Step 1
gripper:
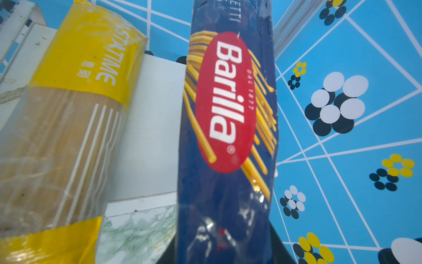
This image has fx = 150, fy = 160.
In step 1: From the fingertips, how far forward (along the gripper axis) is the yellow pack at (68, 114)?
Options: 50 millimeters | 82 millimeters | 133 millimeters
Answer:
50 millimeters
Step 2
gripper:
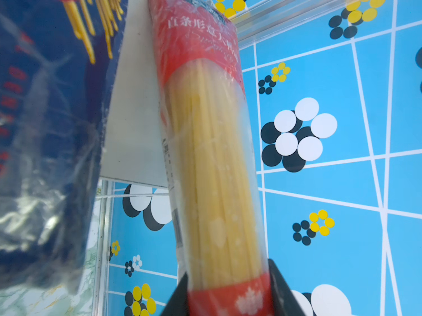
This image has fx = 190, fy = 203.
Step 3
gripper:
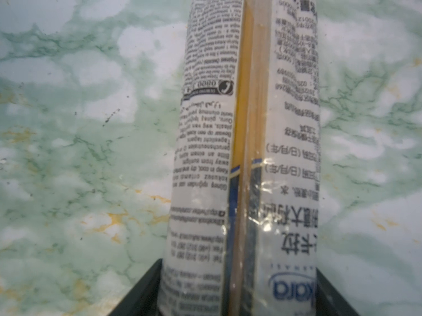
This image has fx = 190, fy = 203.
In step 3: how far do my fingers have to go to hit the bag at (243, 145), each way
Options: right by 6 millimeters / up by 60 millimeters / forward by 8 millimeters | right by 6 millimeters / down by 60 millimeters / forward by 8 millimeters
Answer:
right by 6 millimeters / up by 60 millimeters / forward by 8 millimeters
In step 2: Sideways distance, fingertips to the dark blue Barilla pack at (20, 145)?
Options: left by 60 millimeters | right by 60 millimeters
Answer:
left by 60 millimeters
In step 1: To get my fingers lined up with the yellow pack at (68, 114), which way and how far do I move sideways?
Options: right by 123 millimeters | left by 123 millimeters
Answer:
left by 123 millimeters
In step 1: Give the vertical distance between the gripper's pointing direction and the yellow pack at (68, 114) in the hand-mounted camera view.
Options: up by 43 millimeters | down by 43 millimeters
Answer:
up by 43 millimeters
